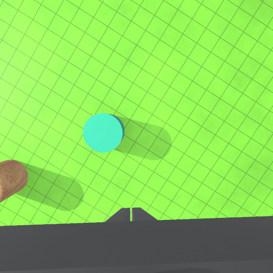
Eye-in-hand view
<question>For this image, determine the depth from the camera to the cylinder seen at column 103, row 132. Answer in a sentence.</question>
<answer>Relative to the camera, the cylinder seen at column 103, row 132 sits at a depth of 8.8 in.</answer>
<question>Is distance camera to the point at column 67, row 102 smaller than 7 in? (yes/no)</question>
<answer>No</answer>
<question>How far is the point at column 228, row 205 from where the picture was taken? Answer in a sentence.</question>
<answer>From the lens, the point at column 228, row 205 is about 10.7 in away.</answer>
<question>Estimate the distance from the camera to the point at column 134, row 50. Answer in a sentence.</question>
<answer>In camera coordinates, the point at column 134, row 50 has a depth of 10.0 in.</answer>
